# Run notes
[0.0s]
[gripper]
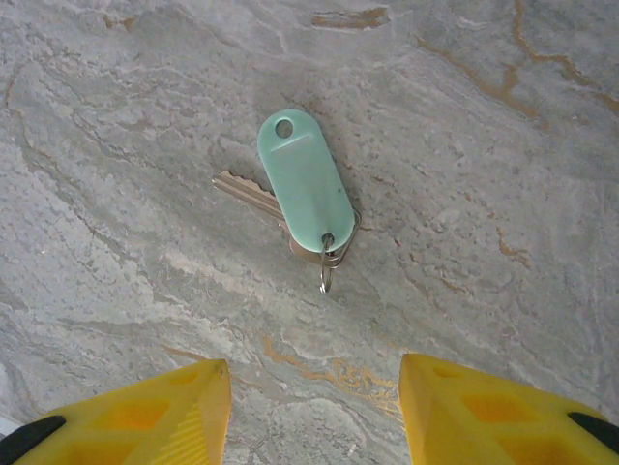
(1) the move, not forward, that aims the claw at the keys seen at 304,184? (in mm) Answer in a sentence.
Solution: Lining the jaws up with the keys seen at 304,184 requires a translation of 3 mm left and 34 mm up.
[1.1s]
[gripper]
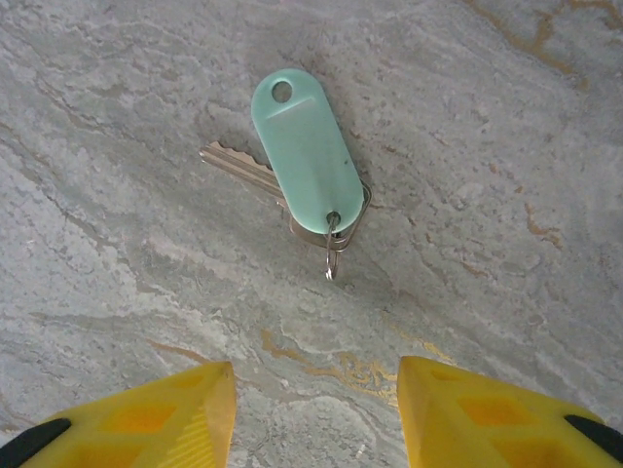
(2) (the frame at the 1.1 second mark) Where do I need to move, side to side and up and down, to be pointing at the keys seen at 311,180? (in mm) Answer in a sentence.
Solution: The end effector points straight at the keys seen at 311,180 after shifting 1 mm left and 39 mm up.
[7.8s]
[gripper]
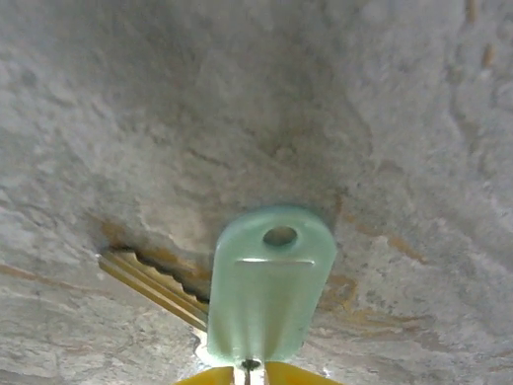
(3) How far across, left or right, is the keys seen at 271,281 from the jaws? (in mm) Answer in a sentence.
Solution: The off-center distance of the keys seen at 271,281 from the gripper centerline is 4 mm right.
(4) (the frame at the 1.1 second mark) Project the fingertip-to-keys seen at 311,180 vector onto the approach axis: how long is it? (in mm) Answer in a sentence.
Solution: The axial distance from the jaws to the keys seen at 311,180 is 36 mm.
